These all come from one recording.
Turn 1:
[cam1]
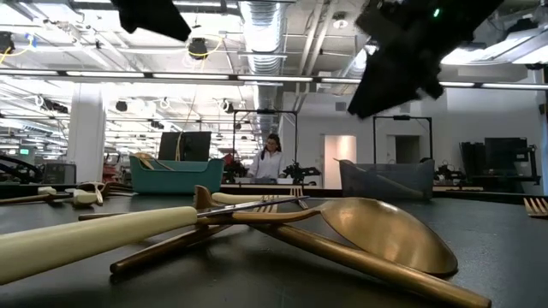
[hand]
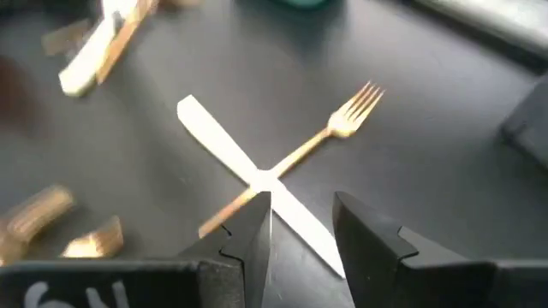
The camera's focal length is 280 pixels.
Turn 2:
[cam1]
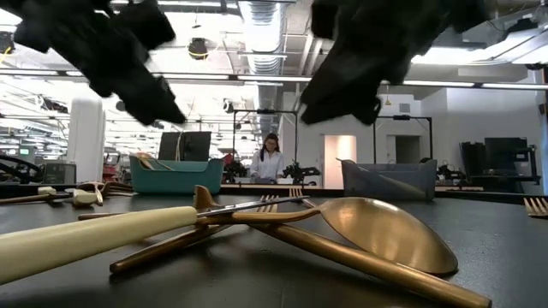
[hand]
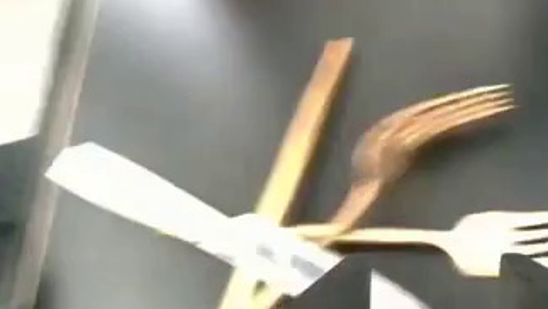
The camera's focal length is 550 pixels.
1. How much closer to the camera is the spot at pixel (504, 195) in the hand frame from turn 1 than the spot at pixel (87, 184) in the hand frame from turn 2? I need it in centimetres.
6.2
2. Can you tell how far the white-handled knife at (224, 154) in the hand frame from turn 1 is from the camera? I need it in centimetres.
27.2
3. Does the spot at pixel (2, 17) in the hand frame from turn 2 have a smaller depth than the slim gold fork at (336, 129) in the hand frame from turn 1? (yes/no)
no
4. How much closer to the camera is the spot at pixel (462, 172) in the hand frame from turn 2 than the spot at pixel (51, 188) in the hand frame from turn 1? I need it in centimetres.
4.9
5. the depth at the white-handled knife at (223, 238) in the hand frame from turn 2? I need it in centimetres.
24.8
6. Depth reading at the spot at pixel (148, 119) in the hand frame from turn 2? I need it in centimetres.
31.3
